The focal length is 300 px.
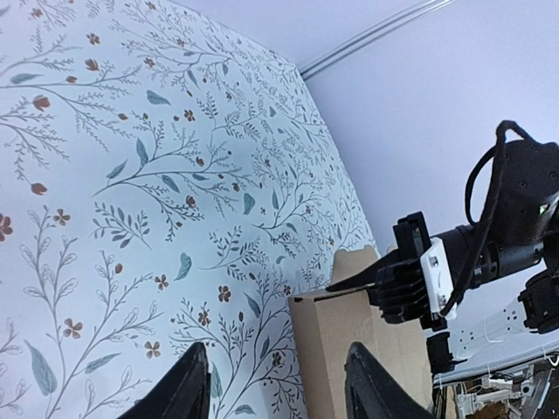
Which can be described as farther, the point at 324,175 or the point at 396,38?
the point at 396,38

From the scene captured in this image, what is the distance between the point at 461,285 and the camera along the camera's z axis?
0.147 meters

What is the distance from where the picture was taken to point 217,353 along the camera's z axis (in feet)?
0.770

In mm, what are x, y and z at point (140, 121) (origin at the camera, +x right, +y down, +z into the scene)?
(-132, -80, 259)

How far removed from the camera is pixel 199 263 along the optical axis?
260 mm

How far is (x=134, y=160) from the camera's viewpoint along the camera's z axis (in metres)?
0.239

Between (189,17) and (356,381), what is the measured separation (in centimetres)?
51.1

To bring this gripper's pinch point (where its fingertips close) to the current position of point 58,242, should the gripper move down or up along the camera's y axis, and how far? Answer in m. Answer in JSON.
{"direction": "up", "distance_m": 0.027}

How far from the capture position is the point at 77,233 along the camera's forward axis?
176 mm

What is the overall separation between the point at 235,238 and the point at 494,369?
0.892 m

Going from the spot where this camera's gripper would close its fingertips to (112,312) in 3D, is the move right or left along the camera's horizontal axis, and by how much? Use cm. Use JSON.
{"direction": "left", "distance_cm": 11.5}

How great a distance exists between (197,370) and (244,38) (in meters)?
0.613

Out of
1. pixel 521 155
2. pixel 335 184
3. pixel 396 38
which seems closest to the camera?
pixel 521 155

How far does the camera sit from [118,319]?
7.00 inches

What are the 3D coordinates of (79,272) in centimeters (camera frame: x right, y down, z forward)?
(-13.3, 4.6, 16.7)

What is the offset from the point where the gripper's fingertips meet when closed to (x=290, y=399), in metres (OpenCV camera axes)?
(0.014, 0.160, 0.185)

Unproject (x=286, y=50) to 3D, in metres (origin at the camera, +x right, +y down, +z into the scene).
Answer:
(0.022, -0.383, 0.673)

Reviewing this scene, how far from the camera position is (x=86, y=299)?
0.539ft

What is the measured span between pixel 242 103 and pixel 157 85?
16.2 centimetres

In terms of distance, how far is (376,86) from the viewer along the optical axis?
2.419 ft

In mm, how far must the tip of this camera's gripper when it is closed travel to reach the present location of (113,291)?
148

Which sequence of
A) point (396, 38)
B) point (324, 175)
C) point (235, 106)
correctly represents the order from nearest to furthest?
point (235, 106)
point (324, 175)
point (396, 38)

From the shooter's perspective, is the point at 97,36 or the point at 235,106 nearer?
the point at 97,36

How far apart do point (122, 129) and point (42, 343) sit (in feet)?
0.616

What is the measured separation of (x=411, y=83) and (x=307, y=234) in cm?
53.8

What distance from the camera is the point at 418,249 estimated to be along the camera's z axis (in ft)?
0.711

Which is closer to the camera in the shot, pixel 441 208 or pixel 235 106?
pixel 235 106
